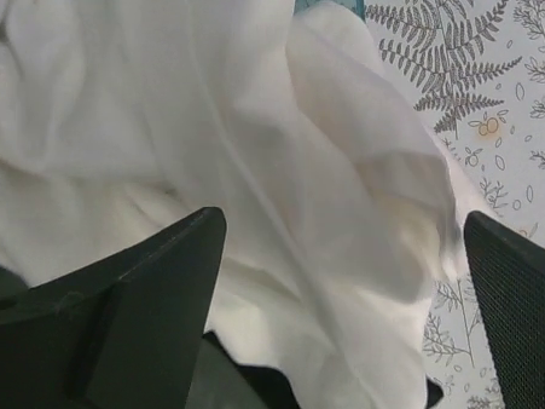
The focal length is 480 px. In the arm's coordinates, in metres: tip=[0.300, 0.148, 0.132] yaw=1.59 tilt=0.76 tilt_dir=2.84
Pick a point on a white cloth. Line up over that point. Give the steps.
White cloth: at (151, 86)
Where the gripper would land: (326, 208)
Offset right in the picture ≈ -0.058 m
Offset up in the picture ≈ 0.042 m
Picture right, in the arm's axes = (cos(yaw), sin(yaw)) = (cos(1.59), sin(1.59)) = (-0.019, 1.000)
Picture up, in the arm's axes = (-sin(yaw), cos(yaw)) = (-1.000, -0.019)
Move = offset right * picture right + offset up * picture up = -0.058 * (-0.019, 1.000) + 0.042 * (-1.000, -0.019) = (-0.041, -0.059) m
Goal = tip + move = (0.300, 0.148) + (-0.041, -0.059) = (0.259, 0.089) m
Distance to move = sqrt((-0.041)^2 + (-0.059)^2) = 0.072 m
Lined up to begin with (within 0.02 m)? 0.072 >= 0.02, so no
